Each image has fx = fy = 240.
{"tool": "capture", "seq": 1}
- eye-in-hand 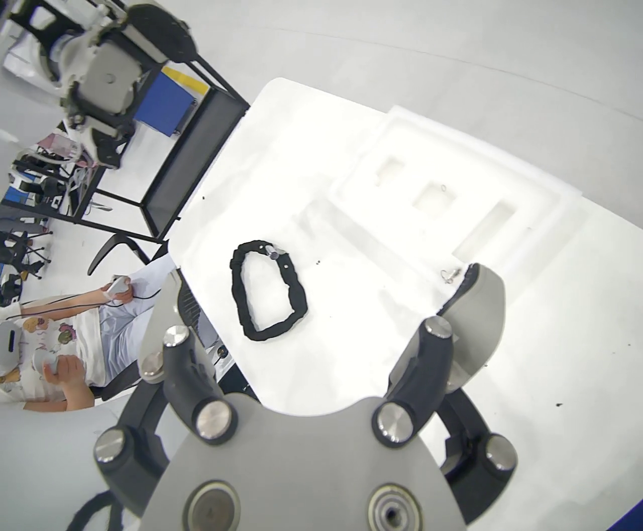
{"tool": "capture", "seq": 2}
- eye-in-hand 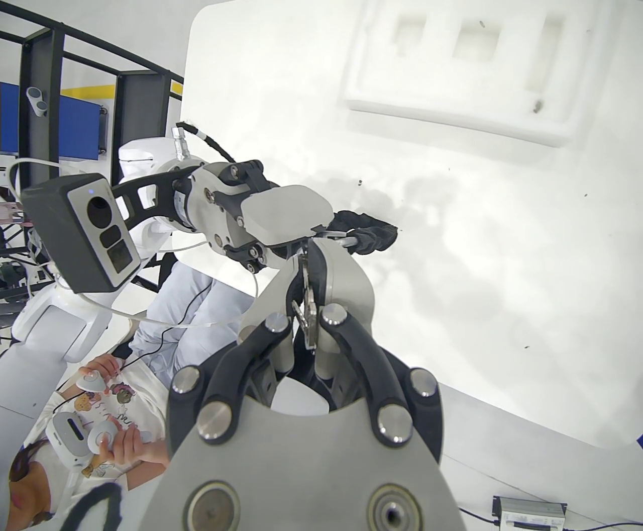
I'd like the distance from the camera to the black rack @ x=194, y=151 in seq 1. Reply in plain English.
About 1216 millimetres from the camera.
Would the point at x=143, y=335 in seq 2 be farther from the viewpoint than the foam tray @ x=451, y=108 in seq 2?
yep
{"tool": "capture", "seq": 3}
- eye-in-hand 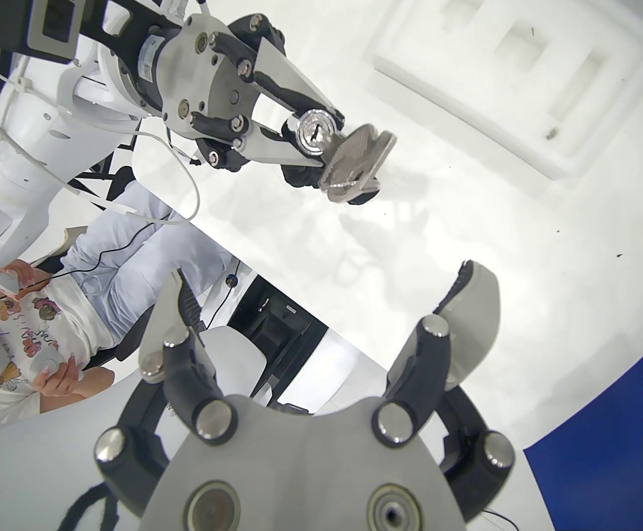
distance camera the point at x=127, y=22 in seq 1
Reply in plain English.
Looks like 171 millimetres.
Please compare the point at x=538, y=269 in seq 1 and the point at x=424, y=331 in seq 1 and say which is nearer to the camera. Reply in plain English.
The point at x=424, y=331 in seq 1 sits closer.
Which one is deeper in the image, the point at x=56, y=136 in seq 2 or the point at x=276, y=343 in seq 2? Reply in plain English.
That's the point at x=56, y=136 in seq 2.
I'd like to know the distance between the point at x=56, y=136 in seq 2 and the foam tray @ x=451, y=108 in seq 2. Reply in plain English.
It's about 1040 millimetres.
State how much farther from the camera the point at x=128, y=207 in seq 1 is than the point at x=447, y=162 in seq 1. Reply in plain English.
1990 millimetres behind.
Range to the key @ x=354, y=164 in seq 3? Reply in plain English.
I'd say 129 millimetres.
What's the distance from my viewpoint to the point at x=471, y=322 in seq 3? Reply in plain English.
It's 76 millimetres away.
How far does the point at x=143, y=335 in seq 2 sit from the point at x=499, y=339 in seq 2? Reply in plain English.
I'd say 1000 millimetres.
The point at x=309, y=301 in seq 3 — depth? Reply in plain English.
It's roughly 467 millimetres from the lens.
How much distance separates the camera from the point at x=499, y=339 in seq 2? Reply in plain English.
Estimated at 354 millimetres.
